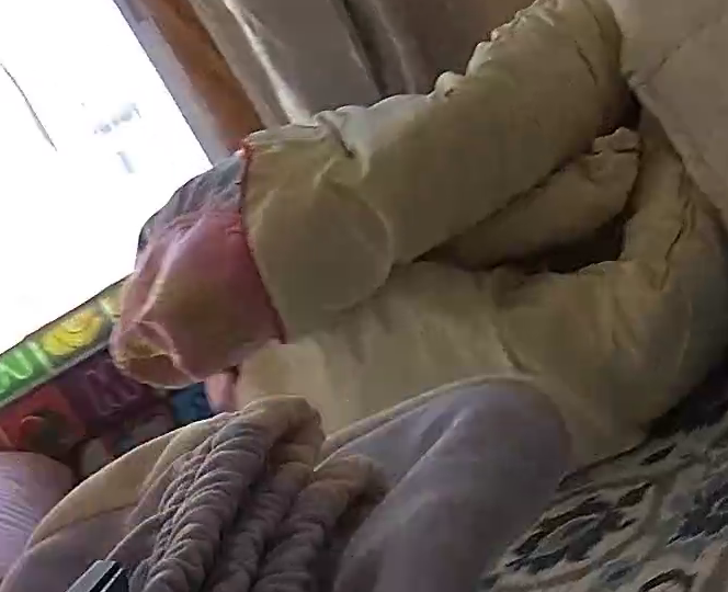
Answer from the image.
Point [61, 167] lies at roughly 1685 millimetres from the camera.
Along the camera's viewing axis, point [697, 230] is 606 millimetres out.
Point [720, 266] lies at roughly 605 millimetres from the camera.
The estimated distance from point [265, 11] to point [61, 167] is 567 millimetres.
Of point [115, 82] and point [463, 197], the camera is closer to point [463, 197].
